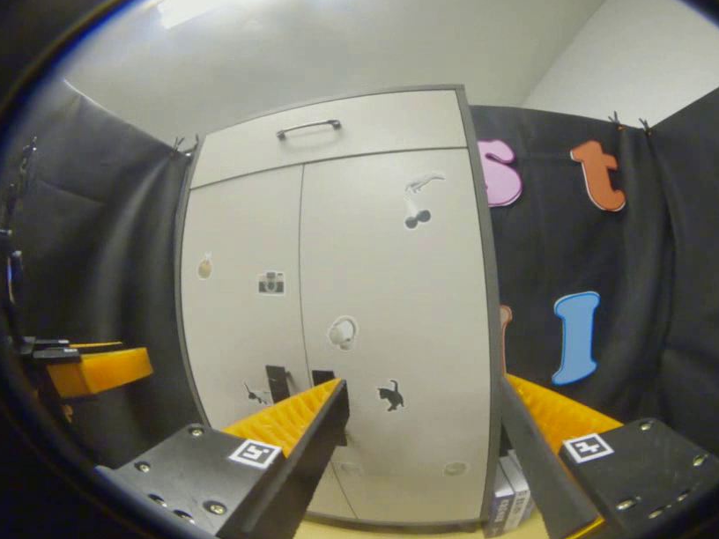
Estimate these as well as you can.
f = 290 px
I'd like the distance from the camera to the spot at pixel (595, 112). About 1026 millimetres.
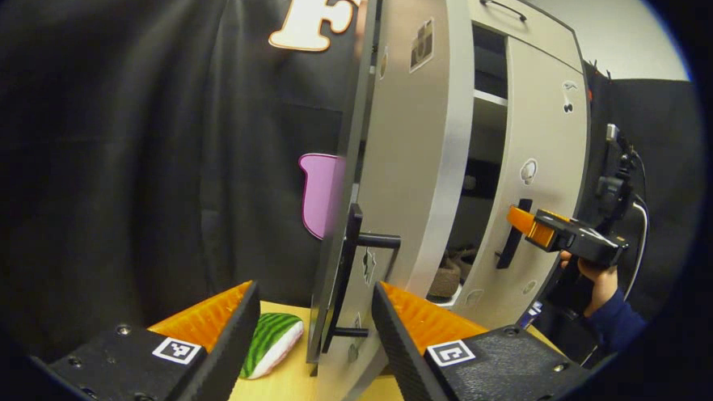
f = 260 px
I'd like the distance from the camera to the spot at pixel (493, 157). About 648 millimetres.
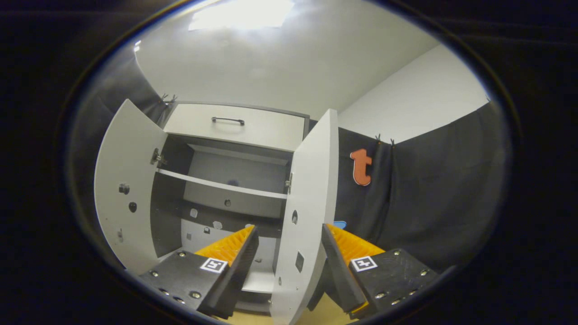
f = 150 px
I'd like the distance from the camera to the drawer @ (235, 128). About 405 millimetres.
